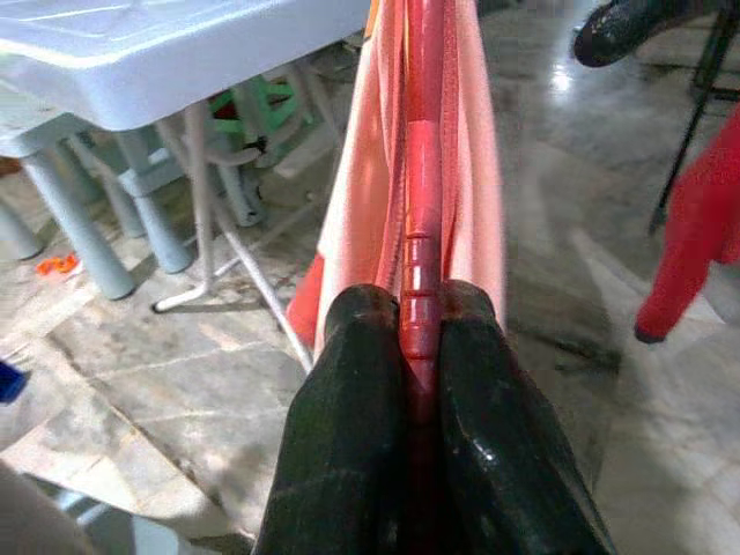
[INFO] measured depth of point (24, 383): 105 cm
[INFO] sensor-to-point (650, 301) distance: 89 cm
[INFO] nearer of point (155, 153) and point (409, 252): Point (409, 252)
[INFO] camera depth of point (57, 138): 100 cm
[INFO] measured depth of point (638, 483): 80 cm
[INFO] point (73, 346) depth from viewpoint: 112 cm
